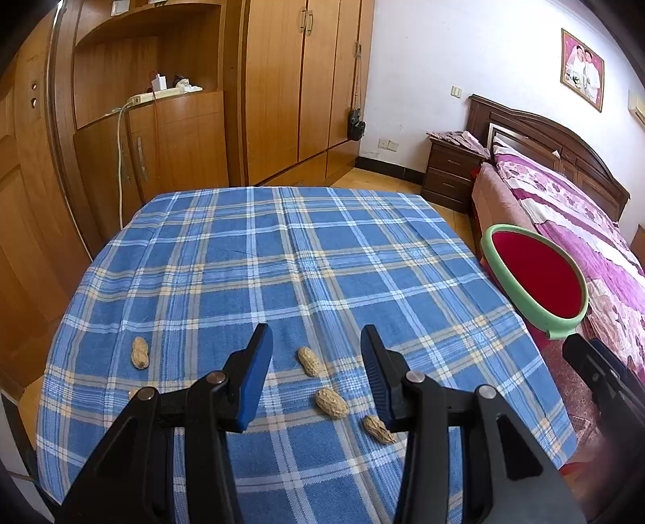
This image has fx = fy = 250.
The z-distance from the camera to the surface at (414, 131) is 72 in.
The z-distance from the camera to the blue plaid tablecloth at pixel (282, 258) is 12 in.
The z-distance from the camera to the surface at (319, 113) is 47 in.
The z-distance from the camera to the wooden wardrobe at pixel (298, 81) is 35 in.
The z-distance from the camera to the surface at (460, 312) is 10 in.
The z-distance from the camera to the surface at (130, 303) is 9 in.
